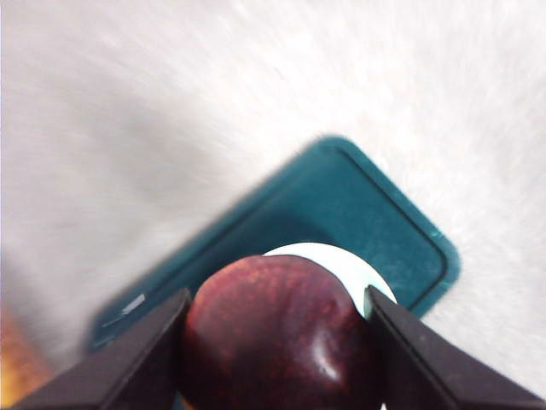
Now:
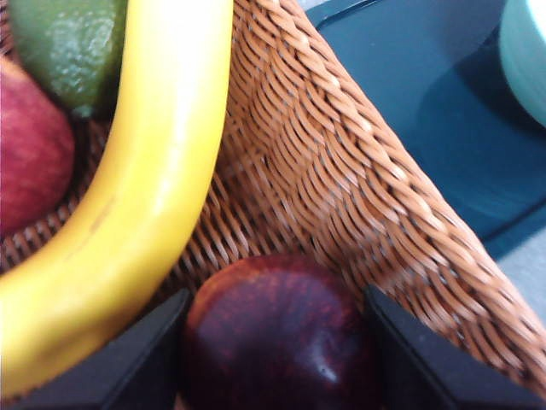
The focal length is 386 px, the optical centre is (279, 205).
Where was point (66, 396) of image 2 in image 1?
on the gripper
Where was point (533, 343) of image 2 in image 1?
out of view
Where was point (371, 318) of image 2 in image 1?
on the gripper
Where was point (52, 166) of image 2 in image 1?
out of view
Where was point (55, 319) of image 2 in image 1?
out of view
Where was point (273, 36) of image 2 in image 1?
out of view
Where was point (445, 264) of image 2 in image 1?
out of view
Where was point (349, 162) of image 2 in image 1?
out of view
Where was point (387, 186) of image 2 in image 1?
out of view
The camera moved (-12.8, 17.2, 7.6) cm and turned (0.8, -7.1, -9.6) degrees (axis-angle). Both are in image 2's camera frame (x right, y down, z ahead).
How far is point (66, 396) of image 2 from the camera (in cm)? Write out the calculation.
Same point in image 1: it moves with the camera, so can't triangulate
Depth by eye ≈ 7.0 cm
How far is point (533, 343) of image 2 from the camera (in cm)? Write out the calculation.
Same point in image 1: out of view, so can't triangulate
Depth by eye ≈ 11.3 cm
